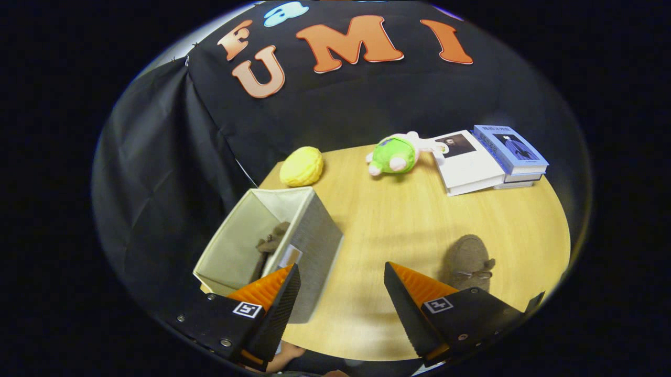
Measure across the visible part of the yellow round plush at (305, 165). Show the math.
Physical span ≈ 14.9 cm
Opposite edges: (279, 170), (323, 163)
Span in pixels = sqrt((323 - 279)^2 + (170 - 163)^2) = 45 px
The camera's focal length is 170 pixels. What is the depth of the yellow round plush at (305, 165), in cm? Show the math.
Distance = focal length * physical span / span in pixels = 170 * 14.9 / 45 = 56.3 cm
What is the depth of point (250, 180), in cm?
97.7
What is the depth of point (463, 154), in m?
0.373
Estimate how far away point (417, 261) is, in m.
0.276
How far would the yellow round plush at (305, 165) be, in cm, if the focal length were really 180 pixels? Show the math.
Distance = focal length * physical span / span in pixels = 180 * 14.9 / 45 = 59.6 cm
